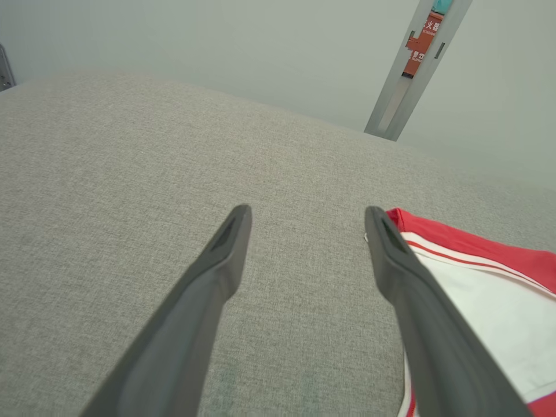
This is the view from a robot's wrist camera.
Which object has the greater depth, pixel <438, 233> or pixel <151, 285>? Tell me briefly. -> Pixel <438, 233> is deeper.
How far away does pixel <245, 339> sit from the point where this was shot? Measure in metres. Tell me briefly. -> I'd estimate 0.182 m.
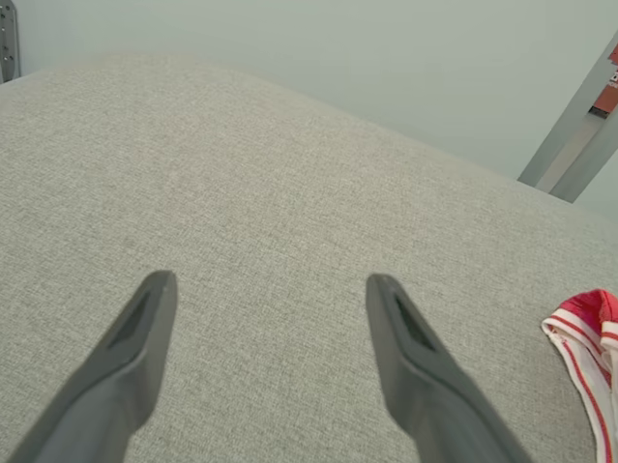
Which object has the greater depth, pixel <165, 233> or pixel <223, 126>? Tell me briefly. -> Pixel <223, 126> is deeper.
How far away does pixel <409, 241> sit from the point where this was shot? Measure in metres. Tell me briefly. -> I'd estimate 0.339 m.
